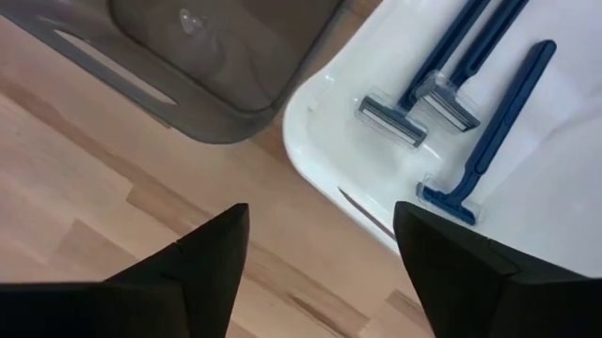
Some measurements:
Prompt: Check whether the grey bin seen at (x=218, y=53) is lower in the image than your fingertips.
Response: Nope

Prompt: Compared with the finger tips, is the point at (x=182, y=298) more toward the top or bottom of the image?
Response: Bottom

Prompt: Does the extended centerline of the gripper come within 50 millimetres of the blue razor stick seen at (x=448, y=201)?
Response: Nope

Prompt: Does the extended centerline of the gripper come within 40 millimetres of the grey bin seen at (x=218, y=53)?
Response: Nope

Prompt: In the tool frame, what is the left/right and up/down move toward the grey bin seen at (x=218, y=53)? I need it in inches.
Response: left 2.4, up 2.2

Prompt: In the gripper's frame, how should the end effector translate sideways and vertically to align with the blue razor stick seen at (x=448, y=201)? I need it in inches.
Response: right 3.1, down 1.1

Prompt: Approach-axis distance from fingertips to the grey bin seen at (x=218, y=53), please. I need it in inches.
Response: 4.1

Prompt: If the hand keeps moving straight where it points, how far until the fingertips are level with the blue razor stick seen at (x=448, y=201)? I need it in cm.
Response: 7.1

